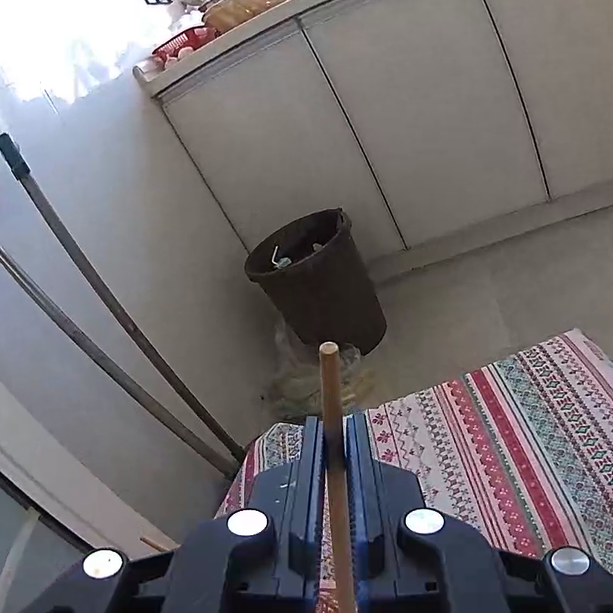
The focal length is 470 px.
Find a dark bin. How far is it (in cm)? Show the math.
Pixel: (325, 294)
Opposite edges: (275, 306), (368, 273)
Span in the image = sqrt((368 - 275)^2 + (306 - 273)^2) = 99 px
True span ≈ 21.8 cm
Distance from the camera = focal length * true span / span in the image = 470 * 21.8 / 99 = 103.5 cm
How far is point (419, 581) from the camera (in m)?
0.066
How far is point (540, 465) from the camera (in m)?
0.394
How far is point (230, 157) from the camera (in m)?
1.098
